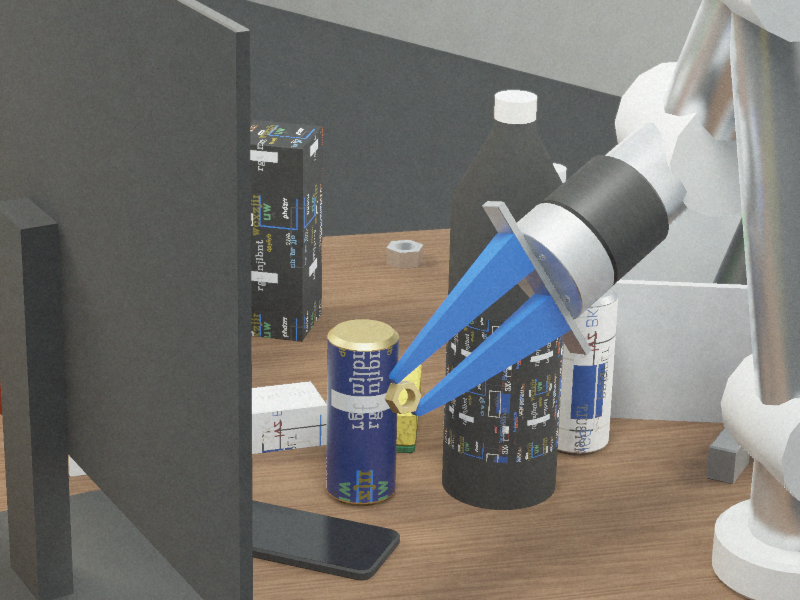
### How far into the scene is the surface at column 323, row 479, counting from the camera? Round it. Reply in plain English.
The distance from the camera to the surface at column 323, row 479 is 5 feet.

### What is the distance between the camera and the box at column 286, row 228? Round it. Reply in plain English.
The estimated depth of the box at column 286, row 228 from the camera is 6 feet.

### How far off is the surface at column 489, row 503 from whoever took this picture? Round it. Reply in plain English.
In this image, the depth of the surface at column 489, row 503 is roughly 5 feet.

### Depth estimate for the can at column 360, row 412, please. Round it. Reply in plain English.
Judging by eye, the can at column 360, row 412 is 5 feet from the camera.

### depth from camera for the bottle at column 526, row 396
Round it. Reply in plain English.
The scene depth at the bottle at column 526, row 396 is 5 feet.

